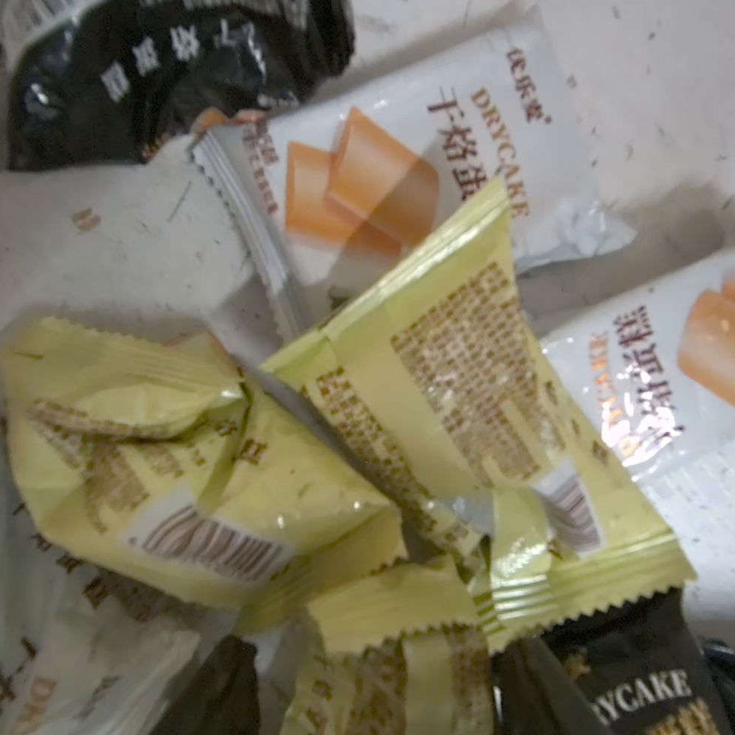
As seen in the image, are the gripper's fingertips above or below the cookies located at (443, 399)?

below

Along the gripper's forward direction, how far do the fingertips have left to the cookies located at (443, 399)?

16mm

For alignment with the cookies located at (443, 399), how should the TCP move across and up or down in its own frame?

11mm right and 44mm up

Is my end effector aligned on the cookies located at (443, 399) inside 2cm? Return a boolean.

false

